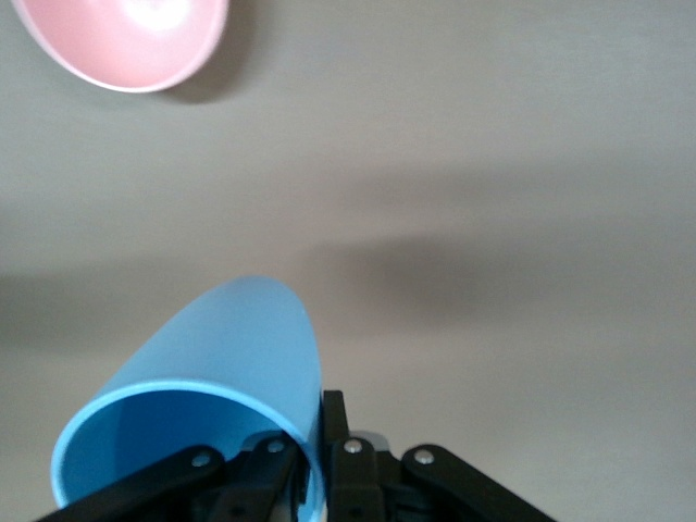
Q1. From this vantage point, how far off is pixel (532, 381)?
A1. 438 mm

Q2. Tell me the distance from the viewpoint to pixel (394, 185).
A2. 367 mm

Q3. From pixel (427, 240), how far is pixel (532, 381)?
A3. 195 mm

